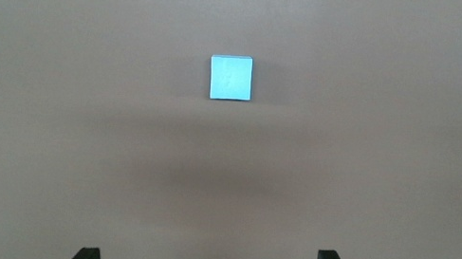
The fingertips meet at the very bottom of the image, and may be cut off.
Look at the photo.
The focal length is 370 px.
> How far is the blue block located at (231, 70) in front of your fingers, counting only the direction they point?
[A] 1.317 metres [B] 0.711 metres [C] 0.384 metres
[C]
> If the end effector should aim straight at the blue block located at (231, 70), what in-plane move is needed?
[A] right 0.007 metres, up 0.098 metres [B] right 0.007 metres, down 0.098 metres
[A]
